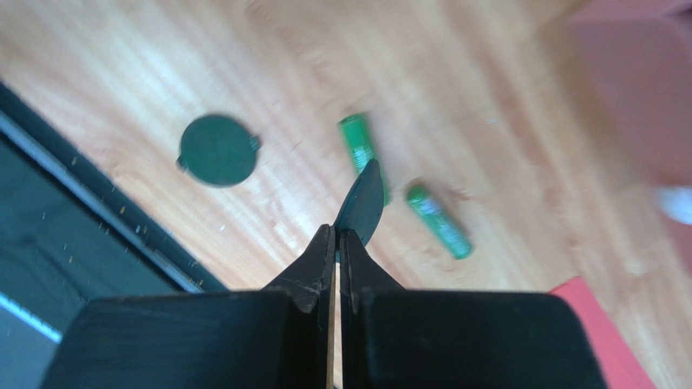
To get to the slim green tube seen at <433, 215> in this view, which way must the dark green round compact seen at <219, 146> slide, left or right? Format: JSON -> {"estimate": "right"}
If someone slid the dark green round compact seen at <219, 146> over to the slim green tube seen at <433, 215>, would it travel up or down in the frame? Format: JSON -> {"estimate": "down"}
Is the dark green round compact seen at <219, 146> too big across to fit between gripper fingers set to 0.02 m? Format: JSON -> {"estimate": true}
